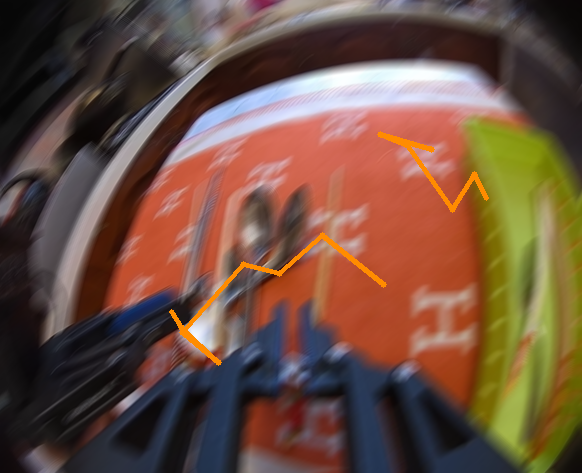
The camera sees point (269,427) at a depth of 128 millimetres.
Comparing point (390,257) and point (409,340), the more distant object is point (390,257).
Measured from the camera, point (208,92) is 602 millimetres away.
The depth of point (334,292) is 159 millimetres.
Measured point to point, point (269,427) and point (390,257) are 159 millimetres apart.
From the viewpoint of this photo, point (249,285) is 178 millimetres away.
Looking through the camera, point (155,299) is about 142 millimetres away.
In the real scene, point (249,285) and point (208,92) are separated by 768 millimetres, point to point.
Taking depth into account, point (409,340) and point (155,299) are 183 millimetres apart.
